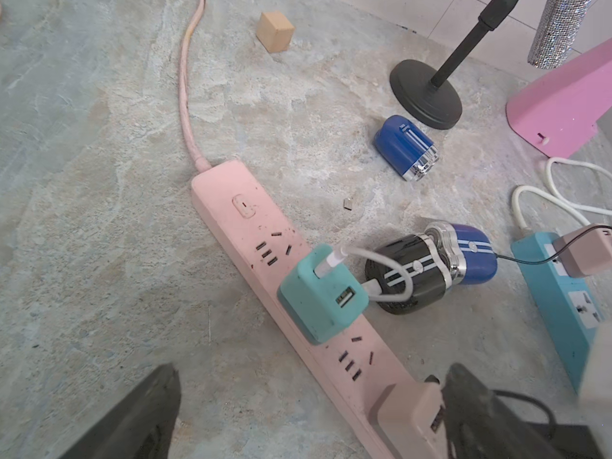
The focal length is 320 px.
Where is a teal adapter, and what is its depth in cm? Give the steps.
Location: (323, 303)
Edges: (296, 265), (346, 327)
Size in the image = √((346 - 296)² + (327 - 265)²) = 80 px
Physical size ≈ 4.5 cm
Depth = focal length × physical size / size in the image = 320 × 4.5 / 80 = 18.0 cm
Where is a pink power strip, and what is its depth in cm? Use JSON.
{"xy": [355, 365], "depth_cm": 21.7}
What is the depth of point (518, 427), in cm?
6.7
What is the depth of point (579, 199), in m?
0.488
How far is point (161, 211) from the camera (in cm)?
23.9
